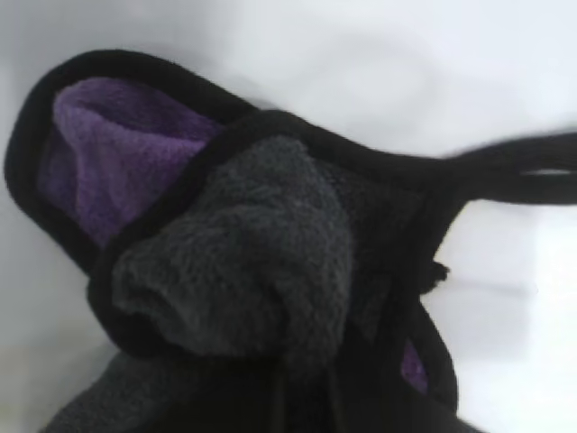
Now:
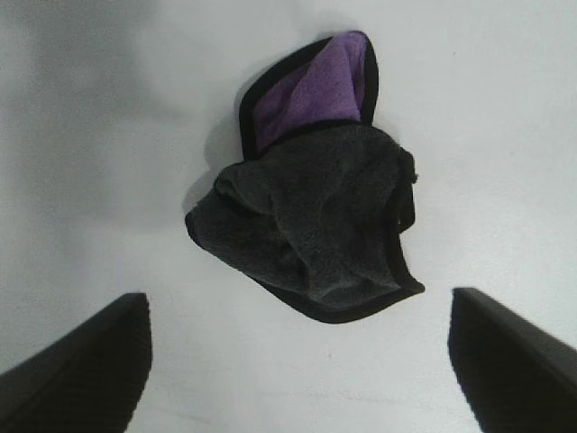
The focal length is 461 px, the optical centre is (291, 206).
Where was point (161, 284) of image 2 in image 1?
out of view
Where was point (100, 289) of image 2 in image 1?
out of view
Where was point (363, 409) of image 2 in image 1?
out of view
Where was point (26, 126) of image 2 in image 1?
out of view
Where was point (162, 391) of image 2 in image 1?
out of view
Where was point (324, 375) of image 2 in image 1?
out of view
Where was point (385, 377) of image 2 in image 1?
out of view
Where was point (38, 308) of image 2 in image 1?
out of view
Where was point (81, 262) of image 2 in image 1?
out of view
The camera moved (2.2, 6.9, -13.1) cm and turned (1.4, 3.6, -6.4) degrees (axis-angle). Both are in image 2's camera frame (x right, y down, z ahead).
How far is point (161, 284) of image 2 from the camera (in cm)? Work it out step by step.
Same point in image 1: out of view, so can't triangulate
Estimated depth ≈ 26.4 cm
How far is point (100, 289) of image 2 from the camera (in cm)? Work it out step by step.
Same point in image 1: out of view, so can't triangulate
Estimated depth ≈ 26.6 cm
